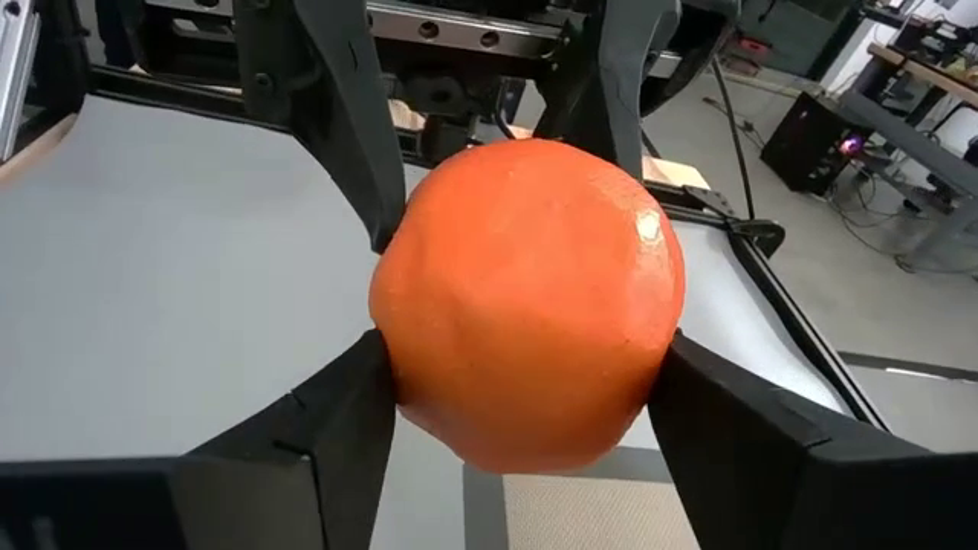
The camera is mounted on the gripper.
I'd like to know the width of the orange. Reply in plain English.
The width of the orange is 2.1 inches.

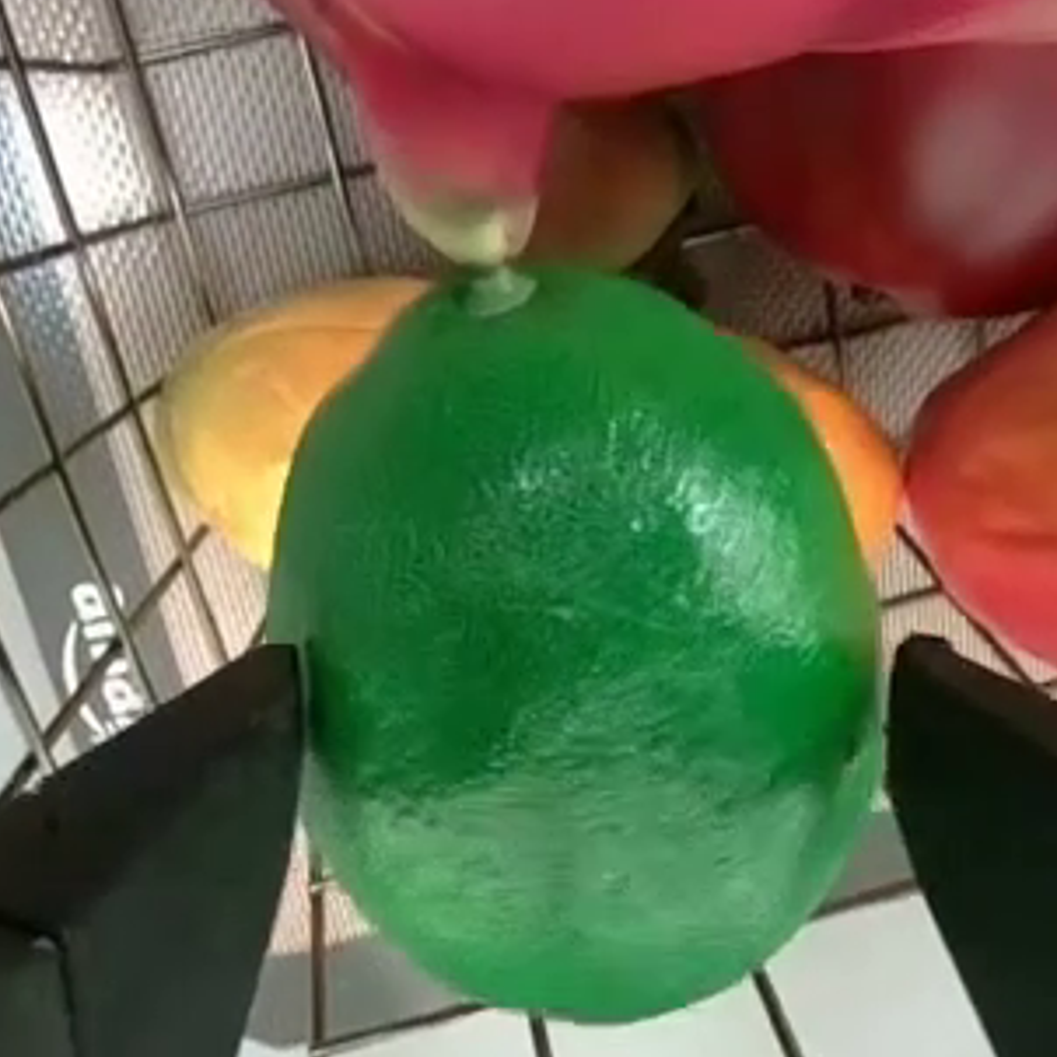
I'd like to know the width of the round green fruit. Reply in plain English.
The width of the round green fruit is 2.0 inches.

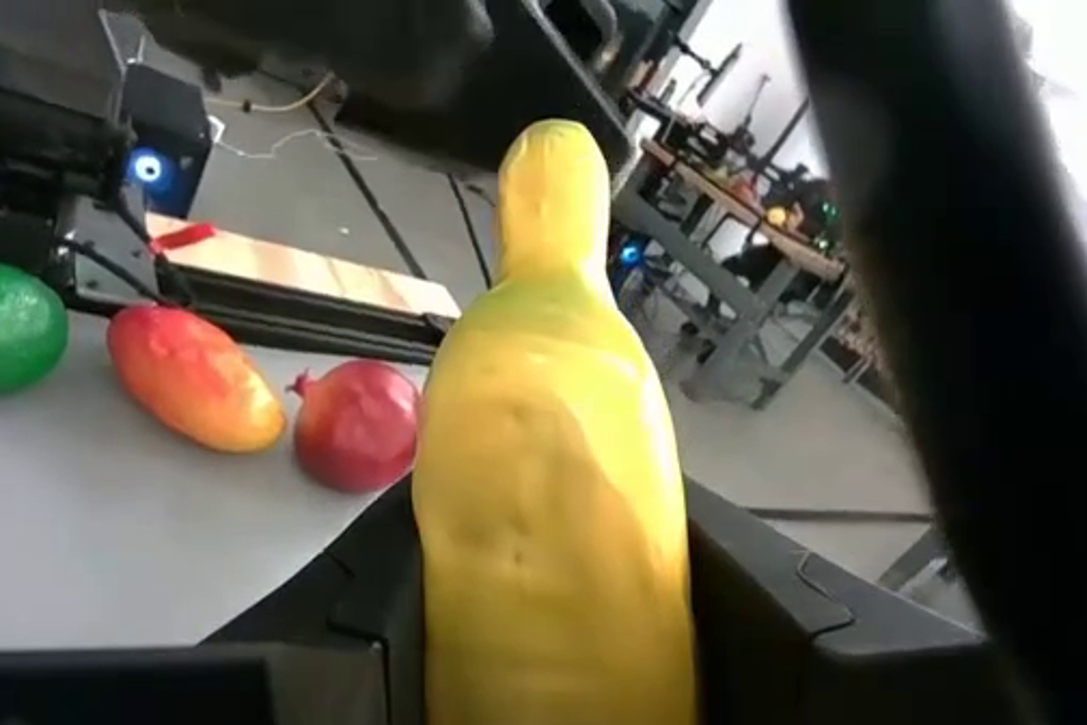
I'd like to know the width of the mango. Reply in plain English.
The width of the mango is 2.3 inches.

